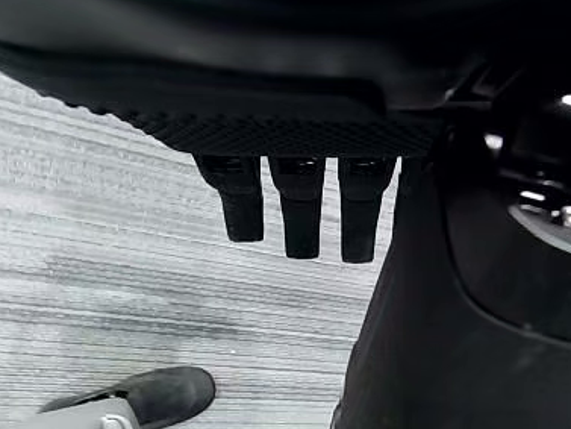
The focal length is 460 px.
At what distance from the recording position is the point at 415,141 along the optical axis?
72mm

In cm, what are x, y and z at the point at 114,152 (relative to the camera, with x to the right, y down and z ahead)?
(-20.3, -7.3, 59.5)

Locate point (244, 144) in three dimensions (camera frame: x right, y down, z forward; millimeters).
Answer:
(-7, -12, 85)

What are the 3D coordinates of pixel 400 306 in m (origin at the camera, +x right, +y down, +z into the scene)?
(0.017, 0.014, 0.067)

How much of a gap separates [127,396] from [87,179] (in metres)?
0.253

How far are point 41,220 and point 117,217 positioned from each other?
0.249ft

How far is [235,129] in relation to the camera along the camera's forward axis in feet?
0.257

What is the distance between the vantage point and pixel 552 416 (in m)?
0.060

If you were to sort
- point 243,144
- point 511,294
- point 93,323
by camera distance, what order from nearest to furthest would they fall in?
point 511,294 < point 243,144 < point 93,323

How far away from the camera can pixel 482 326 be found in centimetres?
5.7

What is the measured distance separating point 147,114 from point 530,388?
6.7cm

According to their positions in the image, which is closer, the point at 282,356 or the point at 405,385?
the point at 405,385

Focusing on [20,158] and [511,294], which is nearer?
[511,294]

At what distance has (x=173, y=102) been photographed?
63 millimetres

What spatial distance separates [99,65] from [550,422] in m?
0.076

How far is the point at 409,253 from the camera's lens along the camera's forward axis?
0.066 meters

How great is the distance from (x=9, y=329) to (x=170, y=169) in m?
0.246

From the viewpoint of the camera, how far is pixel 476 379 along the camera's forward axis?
0.060 meters

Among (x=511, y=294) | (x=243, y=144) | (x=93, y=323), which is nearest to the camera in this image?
(x=511, y=294)

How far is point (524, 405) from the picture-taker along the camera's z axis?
6.0cm

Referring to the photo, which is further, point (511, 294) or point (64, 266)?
point (64, 266)

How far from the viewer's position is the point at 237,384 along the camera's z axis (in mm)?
573

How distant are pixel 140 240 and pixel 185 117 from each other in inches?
21.05
